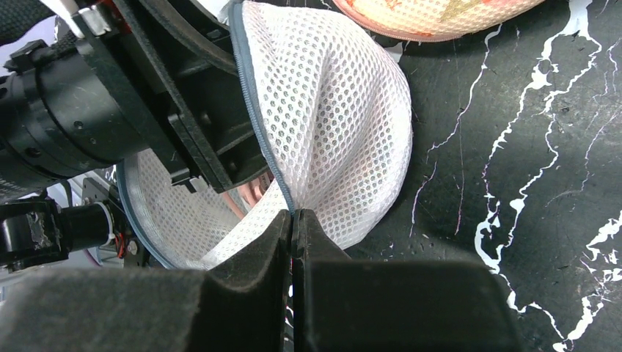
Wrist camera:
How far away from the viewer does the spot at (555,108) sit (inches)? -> approximately 6.6 inches
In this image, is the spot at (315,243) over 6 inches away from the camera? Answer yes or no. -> no
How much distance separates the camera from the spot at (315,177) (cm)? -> approximately 15.6 centimetres
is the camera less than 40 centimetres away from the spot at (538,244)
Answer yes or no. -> yes
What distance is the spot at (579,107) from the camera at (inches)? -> approximately 6.3 inches
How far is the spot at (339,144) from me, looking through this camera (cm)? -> approximately 16.0 centimetres
